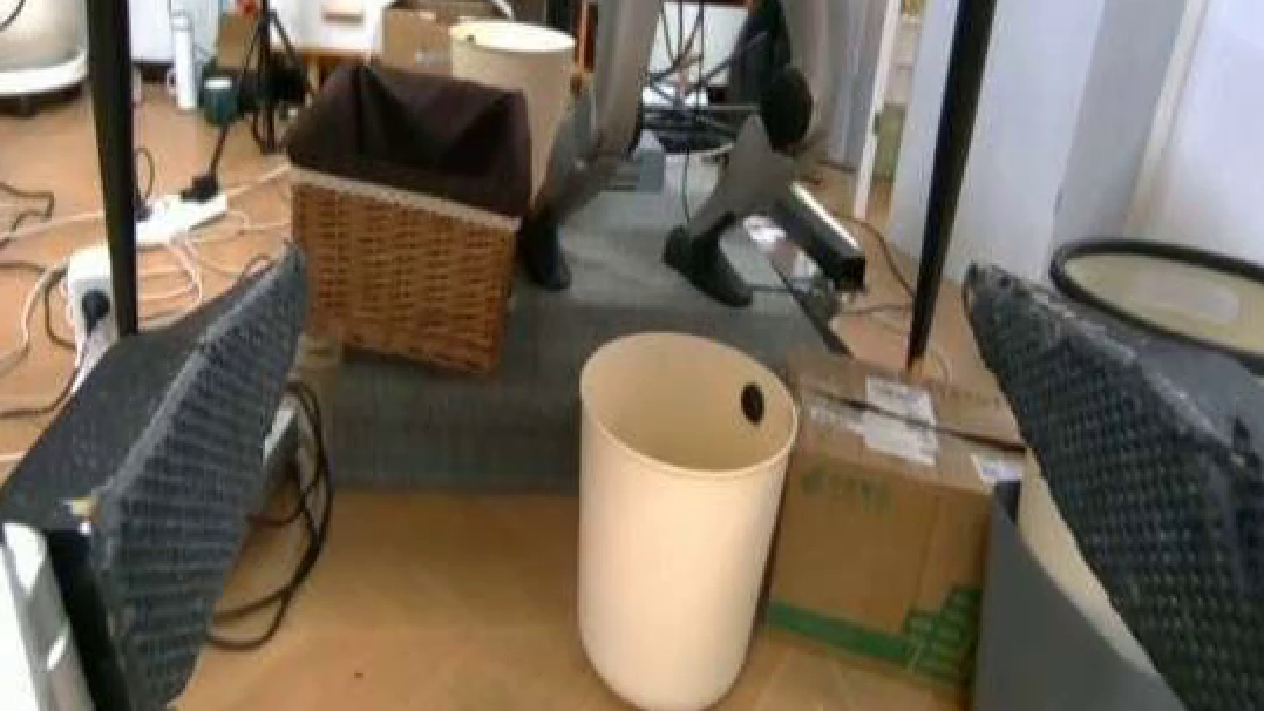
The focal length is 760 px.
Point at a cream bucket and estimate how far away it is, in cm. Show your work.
Location: (681, 515)
Edges: (578, 524), (777, 524)
Apparent size = 777 - 578 = 199 px
Physical size ≈ 19.9 cm
Distance = focal length · physical size / apparent size = 760 · 19.9 / 199 = 76.0 cm
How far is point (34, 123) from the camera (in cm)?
215.2
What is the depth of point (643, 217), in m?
1.639
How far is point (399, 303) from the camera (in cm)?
103.8
